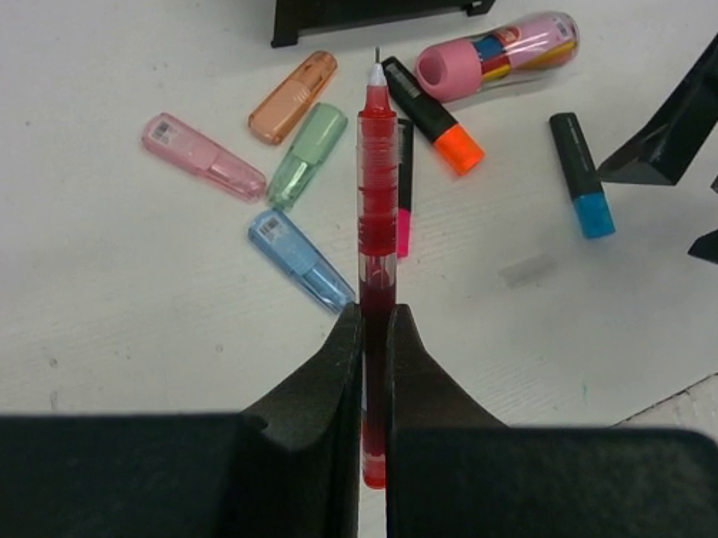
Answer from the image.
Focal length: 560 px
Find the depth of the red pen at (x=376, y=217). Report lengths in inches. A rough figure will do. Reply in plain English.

Looking through the camera, the red pen at (x=376, y=217) is about 5 inches away.

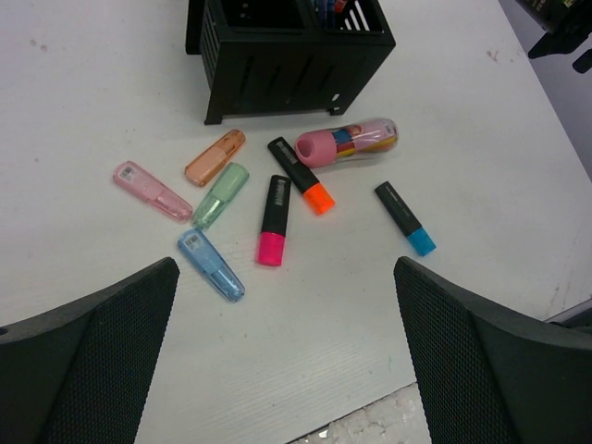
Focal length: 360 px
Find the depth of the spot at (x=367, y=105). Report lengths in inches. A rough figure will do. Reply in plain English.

Looking through the camera, the spot at (x=367, y=105) is about 20 inches away.

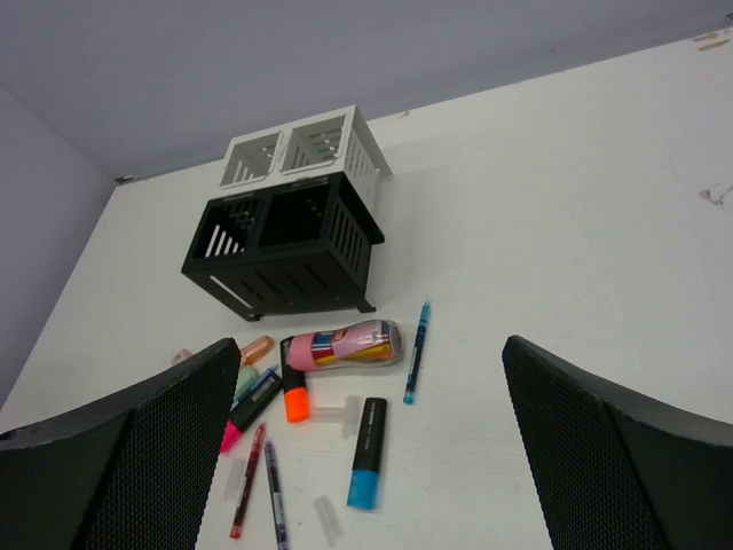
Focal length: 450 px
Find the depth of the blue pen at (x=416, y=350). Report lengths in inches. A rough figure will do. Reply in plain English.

Looking through the camera, the blue pen at (x=416, y=350) is about 19 inches away.

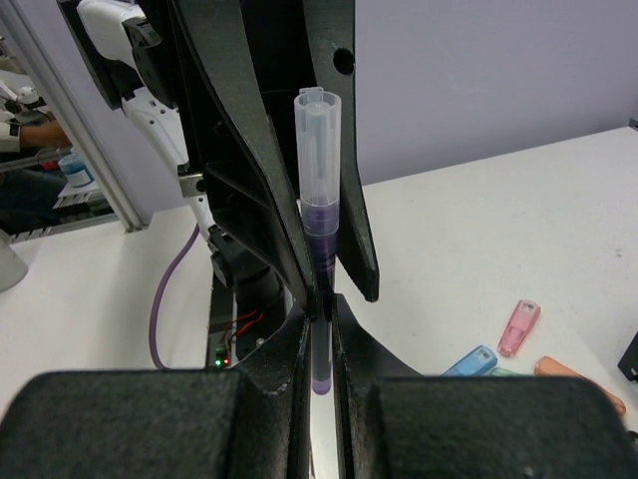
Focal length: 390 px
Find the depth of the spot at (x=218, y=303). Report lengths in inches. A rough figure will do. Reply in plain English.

Looking through the camera, the spot at (x=218, y=303) is about 23 inches away.

